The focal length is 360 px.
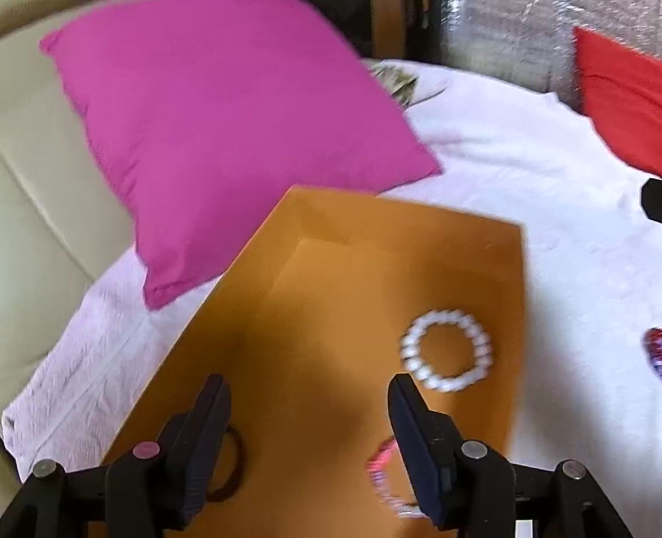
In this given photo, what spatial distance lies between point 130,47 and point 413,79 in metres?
0.386

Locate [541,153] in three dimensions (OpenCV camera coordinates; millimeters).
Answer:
(341, -189, 481)

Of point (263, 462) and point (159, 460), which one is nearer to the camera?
point (159, 460)

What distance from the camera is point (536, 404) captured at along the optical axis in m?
0.209

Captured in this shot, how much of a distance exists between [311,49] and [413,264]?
276 mm

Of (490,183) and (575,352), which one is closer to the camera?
(575,352)

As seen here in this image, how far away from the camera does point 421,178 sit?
443 millimetres

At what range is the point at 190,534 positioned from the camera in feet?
0.531

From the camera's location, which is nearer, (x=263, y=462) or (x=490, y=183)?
(x=263, y=462)

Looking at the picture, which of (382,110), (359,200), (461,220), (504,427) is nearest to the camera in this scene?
(504,427)

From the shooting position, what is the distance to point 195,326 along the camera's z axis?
0.709ft

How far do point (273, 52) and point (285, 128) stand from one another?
10.5 cm

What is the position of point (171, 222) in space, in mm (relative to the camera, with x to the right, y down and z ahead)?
(-132, -40, 276)

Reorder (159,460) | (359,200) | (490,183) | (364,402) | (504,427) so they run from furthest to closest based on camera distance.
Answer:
(490,183) → (359,200) → (364,402) → (504,427) → (159,460)

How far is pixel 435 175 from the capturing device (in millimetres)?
457

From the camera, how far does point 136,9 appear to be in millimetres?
273

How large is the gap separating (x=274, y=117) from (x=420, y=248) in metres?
0.180

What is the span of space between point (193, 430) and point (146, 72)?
1.050 feet

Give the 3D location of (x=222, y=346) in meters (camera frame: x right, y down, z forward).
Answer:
(-0.079, 0.056, 0.247)

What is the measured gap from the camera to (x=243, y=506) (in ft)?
0.580

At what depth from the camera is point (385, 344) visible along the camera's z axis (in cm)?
25.3

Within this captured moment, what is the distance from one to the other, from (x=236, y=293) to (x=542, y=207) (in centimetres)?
37.5

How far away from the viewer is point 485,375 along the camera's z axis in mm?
224
